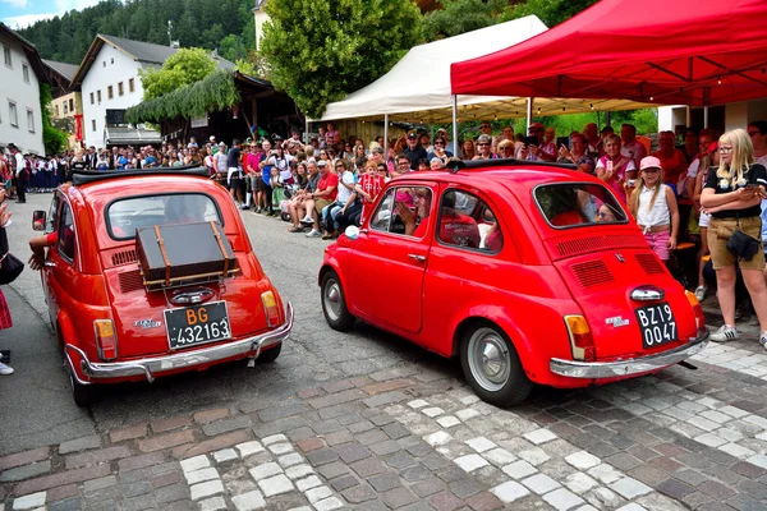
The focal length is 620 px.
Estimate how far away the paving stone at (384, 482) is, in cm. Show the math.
Edges: (371, 485), (399, 479)
True span ≈ 16.2 cm
Span in pixels = sqrt((399 - 371)^2 + (485 - 479)^2) = 29 px
Depth = focal length * true span / span in pixels = 620 * 16.2 / 29 = 346.3 cm
